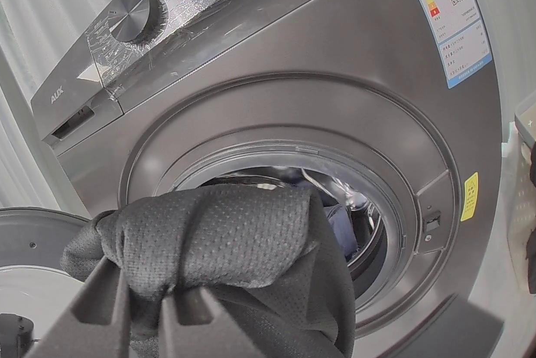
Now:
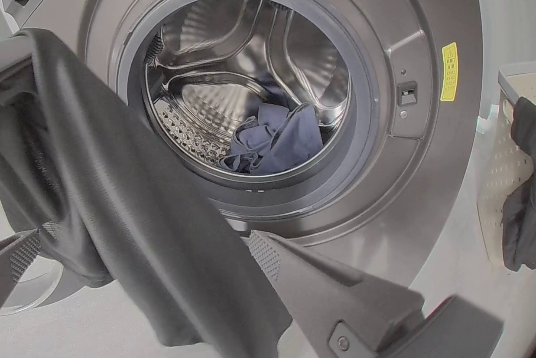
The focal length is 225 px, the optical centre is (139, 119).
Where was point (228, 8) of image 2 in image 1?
hidden
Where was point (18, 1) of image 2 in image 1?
[56, 135]
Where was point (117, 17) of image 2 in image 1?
[159, 169]
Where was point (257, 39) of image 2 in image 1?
hidden
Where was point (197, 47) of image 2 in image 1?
hidden
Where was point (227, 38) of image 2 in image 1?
hidden
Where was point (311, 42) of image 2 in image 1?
hidden
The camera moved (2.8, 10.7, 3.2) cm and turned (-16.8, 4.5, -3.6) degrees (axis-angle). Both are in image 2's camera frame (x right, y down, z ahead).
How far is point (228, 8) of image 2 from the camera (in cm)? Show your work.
In image 1: hidden, so can't triangulate
Depth: about 44.1 cm
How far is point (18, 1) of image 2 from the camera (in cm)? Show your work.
In image 1: (56, 135)
Lens distortion: too large to triangulate
Depth: about 32.6 cm
